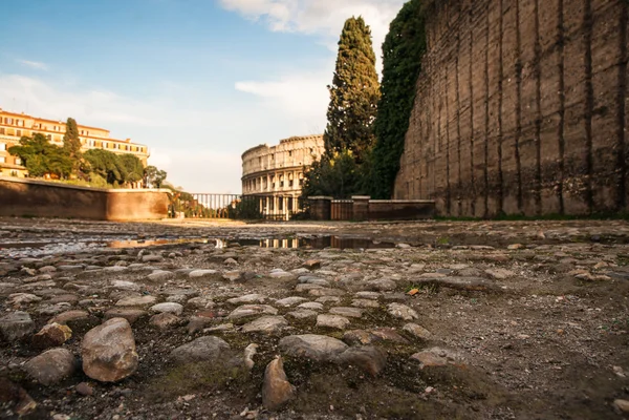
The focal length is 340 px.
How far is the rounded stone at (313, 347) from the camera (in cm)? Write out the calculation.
Edge pixels: (278, 343), (346, 349)
Real span: about 23.8 cm
Apparent span = sqrt((346 - 278)^2 + (349 - 343)^2) = 68 px
Distance from the camera = focal length * real span / apparent span = 340 * 23.8 / 68 = 119.0 cm
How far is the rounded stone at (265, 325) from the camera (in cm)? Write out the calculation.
Edge pixels: (243, 325), (287, 325)
Real span: about 18.2 cm
Apparent span = 287 - 243 = 44 px
Distance from the camera = focal length * real span / apparent span = 340 * 18.2 / 44 = 140.6 cm
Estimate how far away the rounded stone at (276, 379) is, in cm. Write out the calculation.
Edge pixels: (277, 355), (277, 409)
Real span: about 14.7 cm
Apparent span = 409 - 355 = 54 px
Distance from the camera = focal length * real span / apparent span = 340 * 14.7 / 54 = 92.6 cm
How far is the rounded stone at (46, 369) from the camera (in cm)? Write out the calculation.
Edge pixels: (30, 378), (74, 354)
Real span: about 14.5 cm
Apparent span = sqrt((74 - 30)^2 + (378 - 354)^2) = 50 px
Distance from the camera = focal length * real span / apparent span = 340 * 14.5 / 50 = 98.6 cm
